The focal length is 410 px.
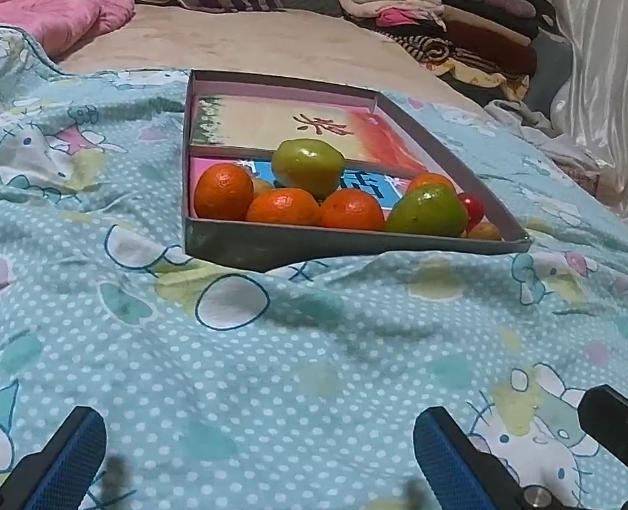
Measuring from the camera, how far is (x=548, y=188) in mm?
450

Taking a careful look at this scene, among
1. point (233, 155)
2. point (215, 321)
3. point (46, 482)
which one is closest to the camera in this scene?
point (46, 482)

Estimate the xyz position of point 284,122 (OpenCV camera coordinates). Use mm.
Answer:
(-25, -124, 369)

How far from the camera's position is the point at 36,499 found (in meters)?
0.06

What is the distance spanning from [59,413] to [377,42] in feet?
4.42

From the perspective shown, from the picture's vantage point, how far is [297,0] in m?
1.74

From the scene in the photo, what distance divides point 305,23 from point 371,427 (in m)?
1.38

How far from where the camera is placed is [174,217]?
9.54 inches

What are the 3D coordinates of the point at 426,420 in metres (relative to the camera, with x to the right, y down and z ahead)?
(0.032, 0.045, 0.105)

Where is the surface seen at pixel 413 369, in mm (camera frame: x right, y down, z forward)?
(49, 54, 188)

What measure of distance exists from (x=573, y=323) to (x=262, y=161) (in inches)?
10.20

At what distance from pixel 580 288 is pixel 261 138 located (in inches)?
10.95

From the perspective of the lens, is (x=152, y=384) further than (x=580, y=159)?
No

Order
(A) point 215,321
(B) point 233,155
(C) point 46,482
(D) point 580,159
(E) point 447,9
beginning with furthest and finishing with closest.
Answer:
(E) point 447,9 → (D) point 580,159 → (B) point 233,155 → (A) point 215,321 → (C) point 46,482

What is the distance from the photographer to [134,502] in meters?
0.10

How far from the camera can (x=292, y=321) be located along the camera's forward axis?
189mm

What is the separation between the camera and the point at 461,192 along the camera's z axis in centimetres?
30.0

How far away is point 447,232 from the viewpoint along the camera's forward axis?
229 mm

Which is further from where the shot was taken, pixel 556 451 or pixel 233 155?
pixel 233 155

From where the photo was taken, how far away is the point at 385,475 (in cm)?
13.7

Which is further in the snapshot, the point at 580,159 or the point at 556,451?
the point at 580,159

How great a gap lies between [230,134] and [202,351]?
0.21 meters

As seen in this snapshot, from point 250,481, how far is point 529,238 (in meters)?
0.23
